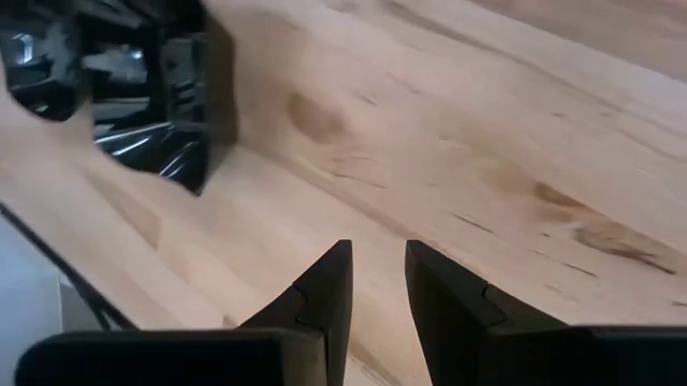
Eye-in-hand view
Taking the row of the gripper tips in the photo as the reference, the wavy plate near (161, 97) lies above it.
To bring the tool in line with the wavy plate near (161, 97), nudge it left.
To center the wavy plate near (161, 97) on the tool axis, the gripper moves 0.12m left and 0.04m up.
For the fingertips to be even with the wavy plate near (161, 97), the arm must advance 0.10m.
